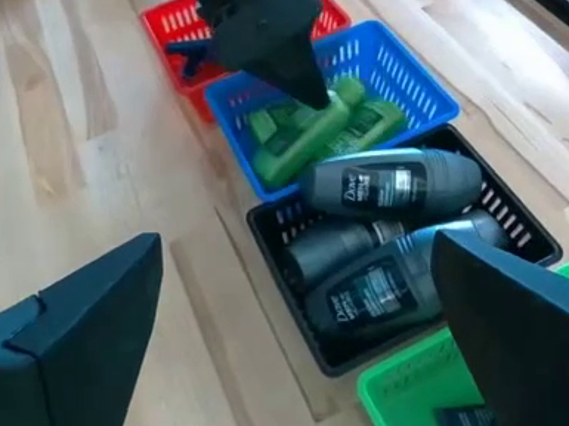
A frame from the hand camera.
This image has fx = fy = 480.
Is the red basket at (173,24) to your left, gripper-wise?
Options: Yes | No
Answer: Yes
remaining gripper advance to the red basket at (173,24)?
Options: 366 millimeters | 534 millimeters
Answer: 366 millimeters
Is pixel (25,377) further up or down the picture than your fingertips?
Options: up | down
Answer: down
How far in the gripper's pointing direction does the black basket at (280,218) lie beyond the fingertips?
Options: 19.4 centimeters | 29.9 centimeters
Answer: 19.4 centimeters
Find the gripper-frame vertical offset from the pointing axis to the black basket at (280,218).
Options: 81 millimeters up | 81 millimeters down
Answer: 81 millimeters down
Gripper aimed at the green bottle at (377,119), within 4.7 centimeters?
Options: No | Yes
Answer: No
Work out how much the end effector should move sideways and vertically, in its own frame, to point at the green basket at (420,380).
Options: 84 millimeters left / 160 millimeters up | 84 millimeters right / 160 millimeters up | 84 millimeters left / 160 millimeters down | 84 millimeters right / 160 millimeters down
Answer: 84 millimeters right / 160 millimeters down
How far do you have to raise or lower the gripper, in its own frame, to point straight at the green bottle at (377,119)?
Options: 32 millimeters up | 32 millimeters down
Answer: 32 millimeters down
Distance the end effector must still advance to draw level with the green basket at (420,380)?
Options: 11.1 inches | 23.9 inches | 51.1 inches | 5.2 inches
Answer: 5.2 inches
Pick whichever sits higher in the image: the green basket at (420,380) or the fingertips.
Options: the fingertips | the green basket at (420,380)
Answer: the fingertips
